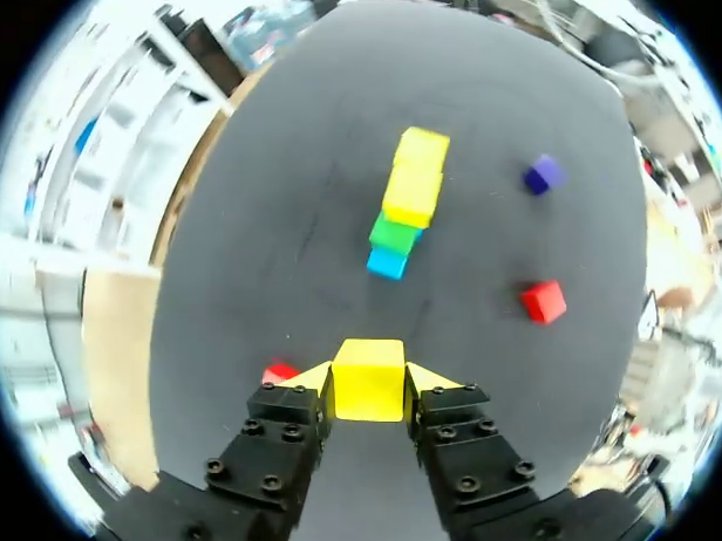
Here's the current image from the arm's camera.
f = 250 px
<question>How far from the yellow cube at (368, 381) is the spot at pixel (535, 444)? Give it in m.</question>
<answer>It's about 0.265 m.</answer>
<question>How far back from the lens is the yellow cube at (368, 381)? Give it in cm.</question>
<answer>Close to 9.7 cm.</answer>
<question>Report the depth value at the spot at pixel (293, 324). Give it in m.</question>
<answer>It's about 0.237 m away.</answer>
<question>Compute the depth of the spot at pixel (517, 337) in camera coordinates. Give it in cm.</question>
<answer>The depth is 20.3 cm.</answer>
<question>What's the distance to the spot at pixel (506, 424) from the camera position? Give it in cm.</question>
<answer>Estimated at 19.1 cm.</answer>
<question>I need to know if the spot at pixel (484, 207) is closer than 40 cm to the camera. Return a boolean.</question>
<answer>True</answer>
